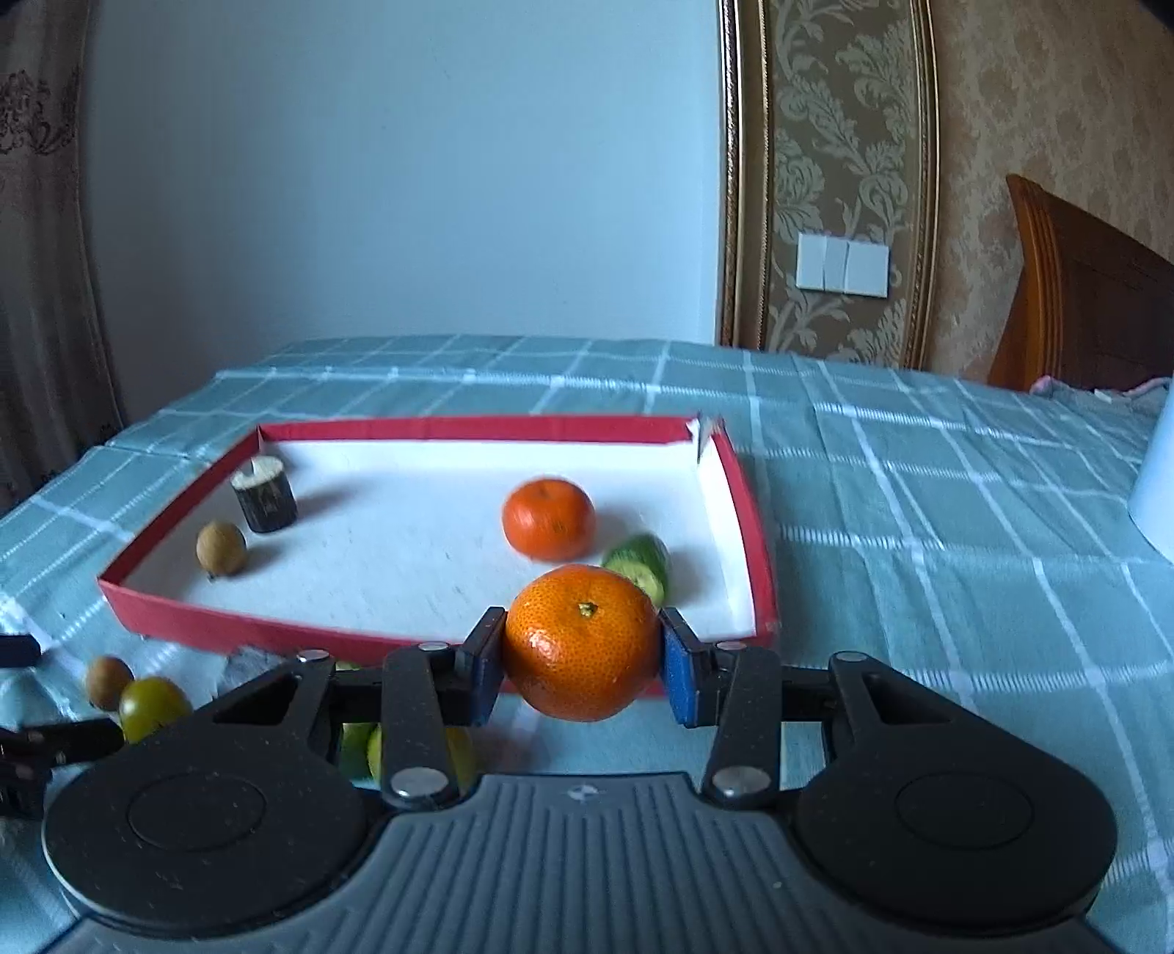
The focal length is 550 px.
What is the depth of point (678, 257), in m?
0.830
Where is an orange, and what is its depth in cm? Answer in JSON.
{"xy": [580, 650], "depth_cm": 11.6}
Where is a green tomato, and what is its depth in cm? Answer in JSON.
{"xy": [152, 704], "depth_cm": 14.4}
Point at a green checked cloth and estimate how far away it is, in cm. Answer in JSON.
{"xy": [952, 531], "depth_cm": 28.4}
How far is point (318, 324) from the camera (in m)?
0.855
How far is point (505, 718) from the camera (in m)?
0.190
